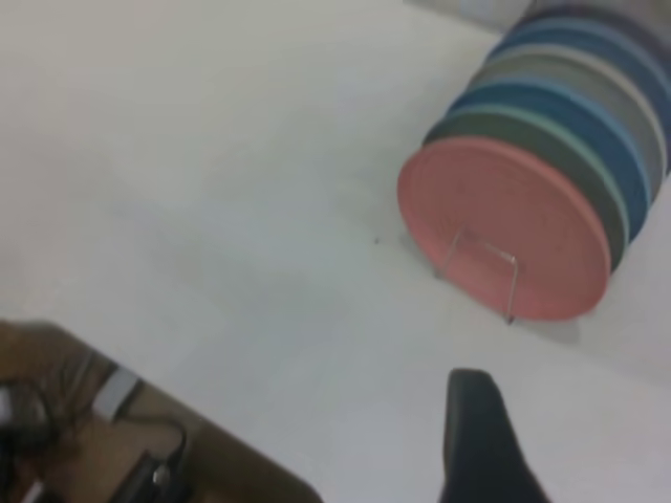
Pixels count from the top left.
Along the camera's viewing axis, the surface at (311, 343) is 62.2 centimetres out.
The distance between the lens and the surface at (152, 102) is 78.7 centimetres.
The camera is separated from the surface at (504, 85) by 51.6 centimetres.
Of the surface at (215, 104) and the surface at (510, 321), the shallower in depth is the surface at (510, 321).
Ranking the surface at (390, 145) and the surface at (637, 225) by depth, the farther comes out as the surface at (390, 145).
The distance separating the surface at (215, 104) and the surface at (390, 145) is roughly 22.2 centimetres.
